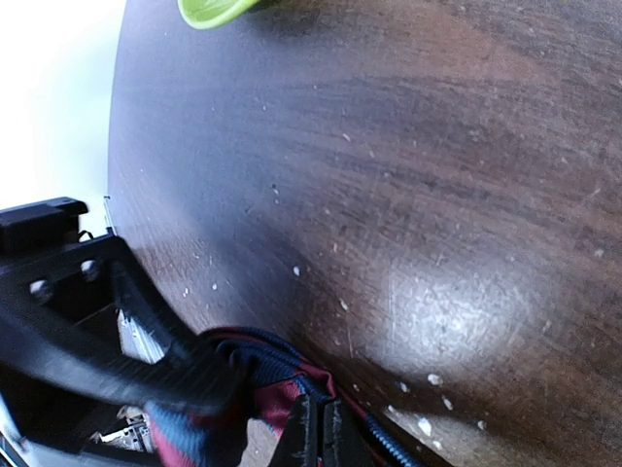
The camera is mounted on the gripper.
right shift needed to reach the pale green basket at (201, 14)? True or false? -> False
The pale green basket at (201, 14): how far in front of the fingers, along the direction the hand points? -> About 7.2 cm.
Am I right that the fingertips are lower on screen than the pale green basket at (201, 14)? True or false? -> True.
